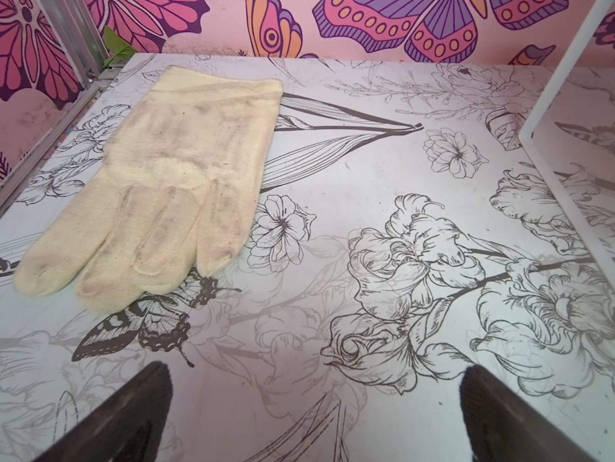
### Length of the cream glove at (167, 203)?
It's 245 mm long.

